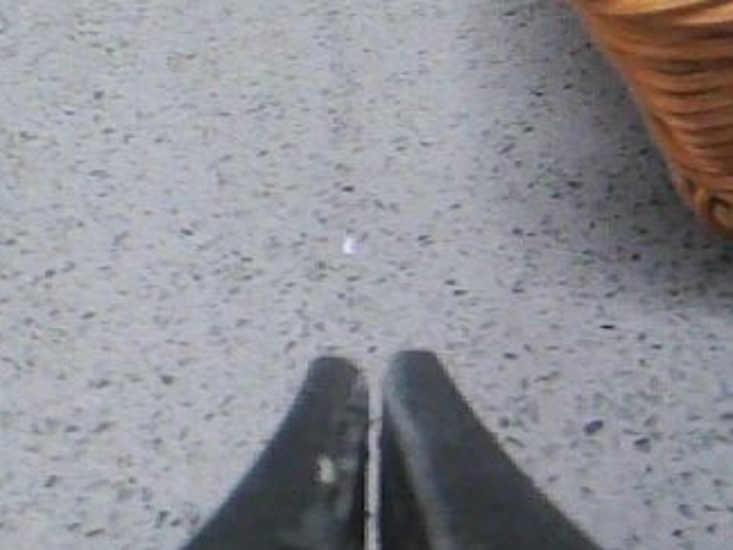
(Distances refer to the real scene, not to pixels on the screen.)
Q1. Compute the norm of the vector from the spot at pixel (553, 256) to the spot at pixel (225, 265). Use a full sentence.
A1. The actual distance between the spot at pixel (553, 256) and the spot at pixel (225, 265) is close to 61 millimeters.

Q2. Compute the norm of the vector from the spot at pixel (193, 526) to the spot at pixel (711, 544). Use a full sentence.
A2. The actual distance between the spot at pixel (193, 526) and the spot at pixel (711, 544) is close to 72 millimeters.

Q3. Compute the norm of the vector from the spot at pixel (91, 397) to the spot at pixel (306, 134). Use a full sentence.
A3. The actual distance between the spot at pixel (91, 397) and the spot at pixel (306, 134) is close to 82 millimeters.

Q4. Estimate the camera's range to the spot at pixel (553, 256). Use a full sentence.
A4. From where the picture was taken, the spot at pixel (553, 256) is about 203 millimeters away.

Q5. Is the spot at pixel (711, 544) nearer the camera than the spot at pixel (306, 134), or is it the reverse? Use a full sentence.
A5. Comparing the spot at pixel (711, 544) and the spot at pixel (306, 134), the smaller distance from the camera belongs to the spot at pixel (711, 544).

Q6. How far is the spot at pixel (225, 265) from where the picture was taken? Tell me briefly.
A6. The depth of the spot at pixel (225, 265) is 212 millimeters.

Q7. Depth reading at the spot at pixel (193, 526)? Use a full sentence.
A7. In this image, the depth of the spot at pixel (193, 526) is roughly 167 millimeters.

